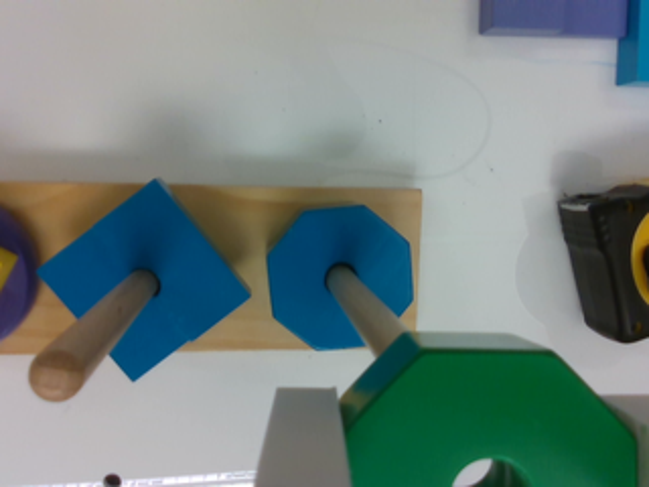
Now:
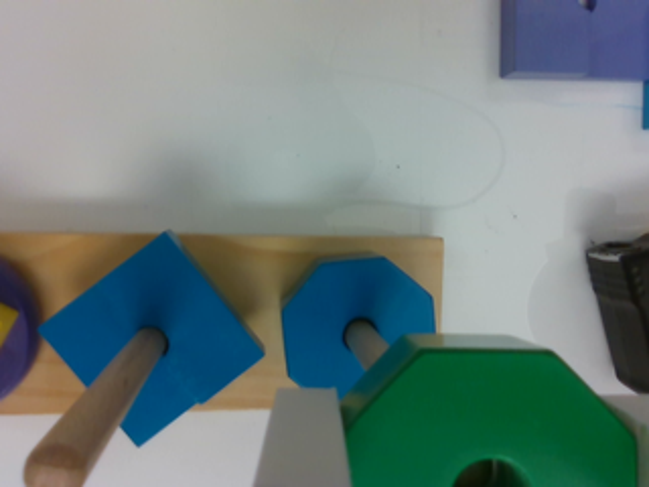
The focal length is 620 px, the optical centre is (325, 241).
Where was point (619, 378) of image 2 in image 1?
[587, 323]
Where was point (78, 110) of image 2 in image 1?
[70, 64]
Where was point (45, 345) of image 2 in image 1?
[44, 288]
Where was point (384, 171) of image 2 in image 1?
[367, 125]
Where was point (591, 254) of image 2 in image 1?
[562, 205]
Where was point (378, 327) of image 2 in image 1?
[358, 272]
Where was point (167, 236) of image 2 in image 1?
[157, 183]
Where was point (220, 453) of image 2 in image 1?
[210, 392]
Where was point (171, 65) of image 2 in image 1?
[160, 20]
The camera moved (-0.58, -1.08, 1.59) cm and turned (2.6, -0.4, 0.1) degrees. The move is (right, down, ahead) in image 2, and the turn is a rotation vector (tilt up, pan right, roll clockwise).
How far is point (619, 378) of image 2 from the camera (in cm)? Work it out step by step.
Same point in image 1: (587, 323)
Lens distortion: small
Without the rotation = (587, 323) rotated by (-2.6, 0.4, -0.1) degrees = (594, 352)
Shift in y = 352 - 378 = -26 px
Pixels from centre = 352 - 241 = 111 px
Depth = (focal length * move down - pixels from centre * move ahead) / shift = (620 * (-1.08) - 111 * 1.59) / (-26) = (-669.6 - 176.49) / (-26) = -846.09 / (-26) = 32.5 cm
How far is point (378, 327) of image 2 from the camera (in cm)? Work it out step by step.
Same point in image 1: (358, 272)
Lens distortion: small
Without the rotation = (358, 272) rotated by (-2.6, 0.4, -0.1) degrees = (363, 300)
Shift in y = 300 - 327 = -27 px
Pixels from centre = 300 - 241 = 59 px
Depth = (focal length * move down - pixels from centre * move ahead) / shift = (620 * (-1.08) - 59 * 1.59) / (-27) = (-669.6 - 93.81) / (-27) = -763.41 / (-27) = 28.3 cm
